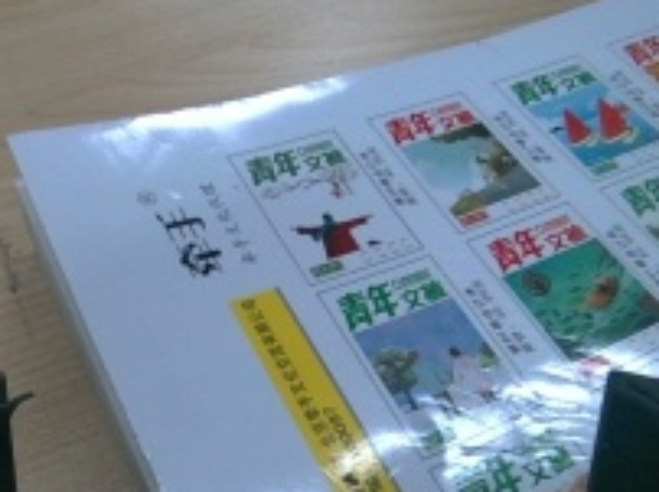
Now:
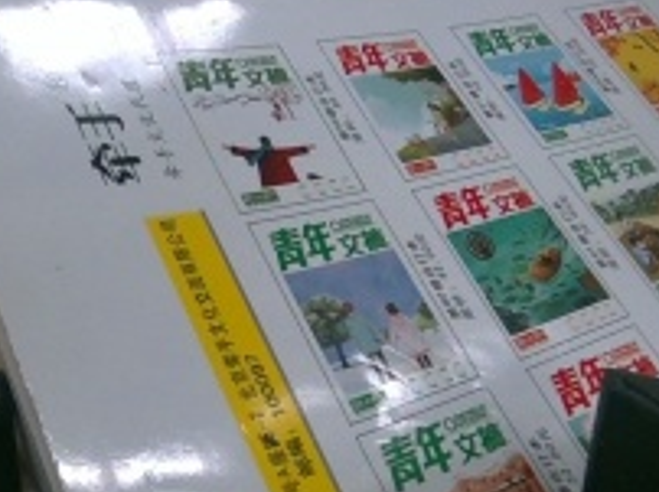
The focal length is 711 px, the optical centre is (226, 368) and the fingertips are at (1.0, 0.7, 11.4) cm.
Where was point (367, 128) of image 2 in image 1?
[419, 191]
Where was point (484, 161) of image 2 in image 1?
[535, 203]
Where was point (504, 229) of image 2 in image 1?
[558, 264]
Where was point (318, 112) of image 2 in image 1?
[373, 184]
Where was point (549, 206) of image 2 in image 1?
[603, 237]
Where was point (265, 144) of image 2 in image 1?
[328, 221]
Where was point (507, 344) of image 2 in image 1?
[569, 372]
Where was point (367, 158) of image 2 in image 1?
[421, 218]
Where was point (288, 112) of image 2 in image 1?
[346, 188]
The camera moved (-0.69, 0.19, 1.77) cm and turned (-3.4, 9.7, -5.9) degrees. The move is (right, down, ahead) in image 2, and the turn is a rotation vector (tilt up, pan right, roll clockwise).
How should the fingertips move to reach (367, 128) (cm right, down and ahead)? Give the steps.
Same point in image 1: (419, 191)
Lens distortion: small
Without the rotation = (419, 191) rotated by (3.4, -9.7, 5.9) degrees = (315, 167)
Parallax in x = 315 - 367 = -52 px
Pixels from centre = 315 - 226 = 89 px
Depth = (focal length * move right - pixels from centre * move ahead) / parallax = (711 * (-0.69) - 89 * 1.77) / (-52) = (-490.59 - 157.53) / (-52) = -648.12 / (-52) = 12.5 cm
Right of the camera = (x - centre x) * depth / focal length = (367 - 226) * 12.5 / 711 = 2.5 cm
Down from the camera = (y - centre y) * depth / focal length = (128 - 368) * 12.5 / 711 = -4.2 cm
From the fingertips = (right, down, depth) - fingertips = (2.5, -4.2, 12.5) - (1.0, 0.7, 11.4) = (1.5, -4.9, 1.1) cm
Is that point where the fingertips would close? no
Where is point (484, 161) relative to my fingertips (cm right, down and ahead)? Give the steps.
Same point in image 1: (535, 203)
Lens distortion: small
Without the rotation = (535, 203) rotated by (3.4, -9.7, 5.9) degrees = (420, 194)
Parallax in x = 420 - 484 = -64 px
Pixels from centre = 420 - 226 = 194 px
Depth = (focal length * move right - pixels from centre * move ahead) / parallax = (711 * (-0.69) - 194 * 1.77) / (-64) = (-490.59 - 343.38) / (-64) = -833.97 / (-64) = 13.0 cm
Right of the camera = (x - centre x) * depth / focal length = (484 - 226) * 13.0 / 711 = 4.7 cm
Down from the camera = (y - centre y) * depth / focal length = (161 - 368) * 13.0 / 711 = -3.8 cm
From the fingertips = (right, down, depth) - fingertips = (4.7, -3.8, 13.0) - (1.0, 0.7, 11.4) = (3.7, -4.5, 1.6) cm
Is that point where the fingertips would close? no
